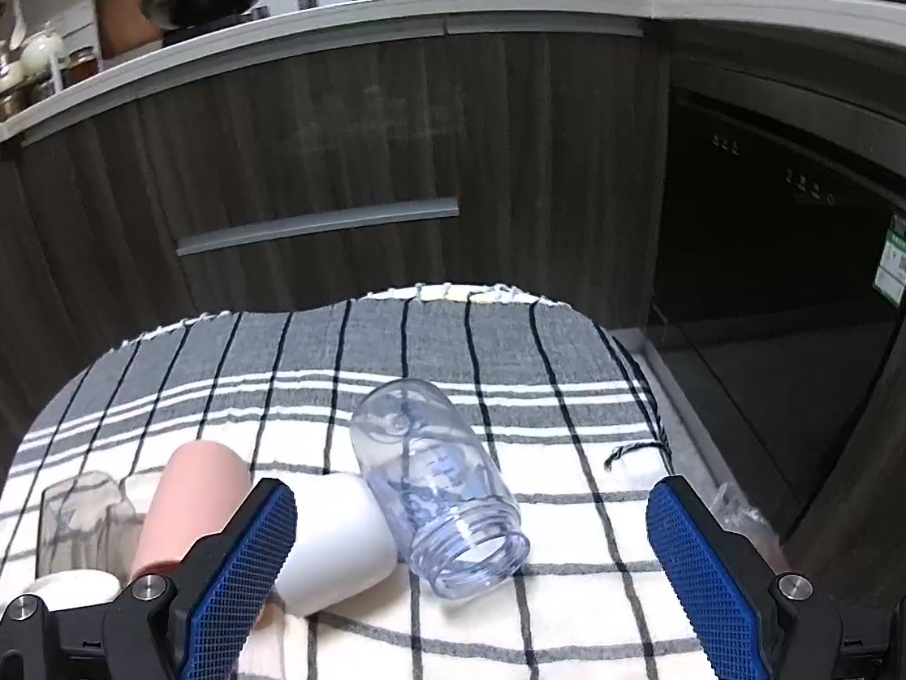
[request] Does moving the plastic bottle seen at (447, 506) a short way to the left in the image take it farther from the pink cup? Return JSON.
[reply] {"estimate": "no"}
[request] Which side of the pink cup, right or left from the camera's view, can a gripper come in from sideways with no risk of bumping the plastic bottle seen at (447, 506)? Return JSON.
[reply] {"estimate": "left"}
